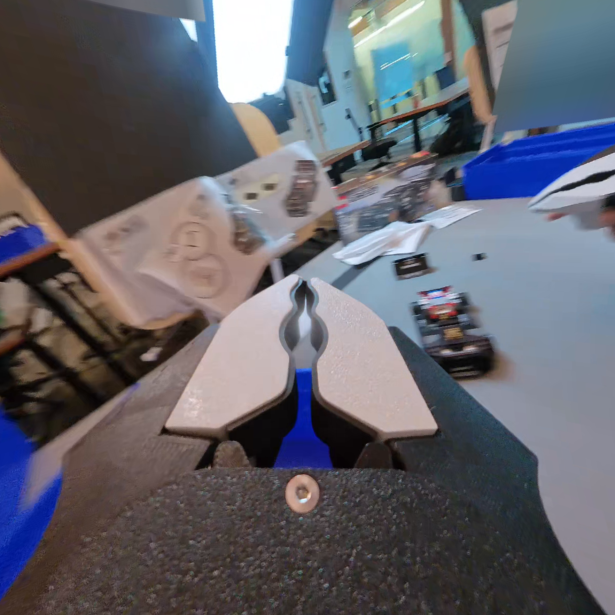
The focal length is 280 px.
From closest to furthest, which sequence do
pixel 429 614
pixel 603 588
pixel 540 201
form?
pixel 429 614 → pixel 603 588 → pixel 540 201

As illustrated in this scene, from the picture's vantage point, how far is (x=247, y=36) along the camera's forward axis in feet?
1.519

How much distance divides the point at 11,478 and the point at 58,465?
0.051 meters

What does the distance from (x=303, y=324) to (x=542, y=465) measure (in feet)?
1.192

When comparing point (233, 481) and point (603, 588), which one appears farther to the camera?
point (603, 588)

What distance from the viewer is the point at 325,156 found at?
227.0 centimetres

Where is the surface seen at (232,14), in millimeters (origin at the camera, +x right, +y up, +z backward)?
(-114, 447, -417)

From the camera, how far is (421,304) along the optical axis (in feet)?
1.377

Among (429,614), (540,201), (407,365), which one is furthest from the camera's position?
(540,201)

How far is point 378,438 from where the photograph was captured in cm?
6.3

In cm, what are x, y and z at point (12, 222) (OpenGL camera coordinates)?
(-199.0, 57.7, -188.7)

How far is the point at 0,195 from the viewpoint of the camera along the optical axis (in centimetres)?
393.4

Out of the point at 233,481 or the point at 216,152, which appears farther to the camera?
the point at 216,152

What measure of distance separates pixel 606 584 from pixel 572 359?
19.4cm

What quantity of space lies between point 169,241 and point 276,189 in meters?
0.192

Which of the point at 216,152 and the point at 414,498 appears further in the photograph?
the point at 216,152

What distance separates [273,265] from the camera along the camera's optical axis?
0.509 metres

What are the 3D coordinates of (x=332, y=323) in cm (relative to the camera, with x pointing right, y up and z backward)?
(0.9, -0.5, -9.6)

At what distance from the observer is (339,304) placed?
10.5 centimetres

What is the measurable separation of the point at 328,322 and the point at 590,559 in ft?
0.862

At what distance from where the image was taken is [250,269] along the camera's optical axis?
363 millimetres

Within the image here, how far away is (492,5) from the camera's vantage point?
0.882 metres

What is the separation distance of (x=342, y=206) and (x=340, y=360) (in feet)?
2.170
